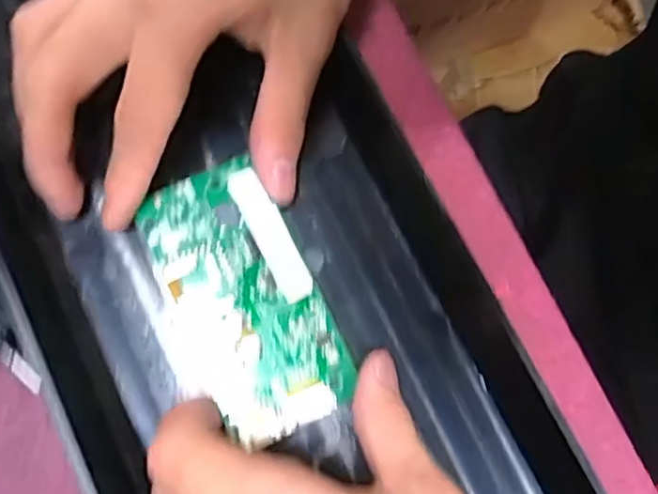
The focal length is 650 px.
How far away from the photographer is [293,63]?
0.741ft

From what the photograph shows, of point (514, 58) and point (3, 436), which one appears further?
point (514, 58)

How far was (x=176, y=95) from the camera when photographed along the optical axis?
0.214 m

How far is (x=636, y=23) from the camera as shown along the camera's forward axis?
0.877 metres

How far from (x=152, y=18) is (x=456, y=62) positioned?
28.63 inches

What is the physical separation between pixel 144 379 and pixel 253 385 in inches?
1.56

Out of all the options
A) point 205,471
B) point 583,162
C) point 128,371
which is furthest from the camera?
point 583,162

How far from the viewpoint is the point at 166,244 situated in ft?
0.768

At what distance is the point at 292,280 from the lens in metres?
0.231

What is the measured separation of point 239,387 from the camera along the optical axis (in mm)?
221

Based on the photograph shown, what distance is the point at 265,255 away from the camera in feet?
0.765

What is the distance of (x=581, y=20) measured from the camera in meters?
0.892

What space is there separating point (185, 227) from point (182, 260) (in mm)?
12

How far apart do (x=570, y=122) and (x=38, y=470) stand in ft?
1.228

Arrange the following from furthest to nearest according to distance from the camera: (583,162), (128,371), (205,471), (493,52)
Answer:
(493,52) > (583,162) > (128,371) > (205,471)

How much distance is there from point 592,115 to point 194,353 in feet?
1.055

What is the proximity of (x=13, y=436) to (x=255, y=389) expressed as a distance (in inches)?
3.54

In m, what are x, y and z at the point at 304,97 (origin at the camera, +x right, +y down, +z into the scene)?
(-0.009, -0.053, 0.231)

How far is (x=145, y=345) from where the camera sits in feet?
0.762

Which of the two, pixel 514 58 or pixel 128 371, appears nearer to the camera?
pixel 128 371

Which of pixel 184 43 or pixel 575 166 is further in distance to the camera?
pixel 575 166

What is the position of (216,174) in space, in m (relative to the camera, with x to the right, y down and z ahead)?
(-0.041, -0.027, 0.239)

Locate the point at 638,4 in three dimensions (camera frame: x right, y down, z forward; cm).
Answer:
(41.2, -32.2, 86.3)
